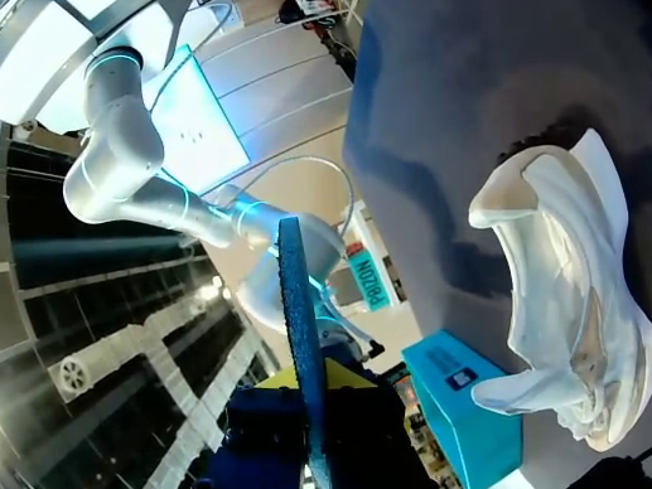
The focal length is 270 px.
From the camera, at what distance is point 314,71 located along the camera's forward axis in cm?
206.4

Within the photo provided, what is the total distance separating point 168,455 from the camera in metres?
2.917

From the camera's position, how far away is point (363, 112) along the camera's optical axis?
0.543m

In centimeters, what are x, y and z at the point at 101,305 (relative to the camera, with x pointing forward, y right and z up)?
(333.0, -390.2, -100.8)

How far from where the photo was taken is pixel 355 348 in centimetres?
29.4

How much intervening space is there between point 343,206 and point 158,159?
6.438 ft

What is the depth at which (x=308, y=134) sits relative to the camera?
2090 millimetres

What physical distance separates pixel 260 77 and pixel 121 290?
4.522m

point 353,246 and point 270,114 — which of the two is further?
point 270,114

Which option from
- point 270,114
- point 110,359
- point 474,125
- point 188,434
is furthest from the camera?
point 188,434

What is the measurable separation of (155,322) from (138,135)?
5517mm

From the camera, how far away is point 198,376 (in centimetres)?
490.4

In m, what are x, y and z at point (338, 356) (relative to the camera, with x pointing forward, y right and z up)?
(0.288, 0.015, -0.128)

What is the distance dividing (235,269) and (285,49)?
2.109 meters

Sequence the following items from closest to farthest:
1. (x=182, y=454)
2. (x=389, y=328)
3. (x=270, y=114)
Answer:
(x=270, y=114) < (x=389, y=328) < (x=182, y=454)

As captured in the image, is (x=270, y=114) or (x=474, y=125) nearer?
(x=474, y=125)

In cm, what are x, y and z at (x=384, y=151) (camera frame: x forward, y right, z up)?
(56.0, 12.9, 20.7)

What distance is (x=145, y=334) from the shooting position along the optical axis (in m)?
4.035

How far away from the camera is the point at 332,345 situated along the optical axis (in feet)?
1.017

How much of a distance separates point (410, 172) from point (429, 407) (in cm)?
70.0

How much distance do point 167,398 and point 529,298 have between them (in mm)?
5519

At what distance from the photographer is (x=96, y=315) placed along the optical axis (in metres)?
3.131

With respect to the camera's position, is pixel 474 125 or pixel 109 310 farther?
pixel 109 310
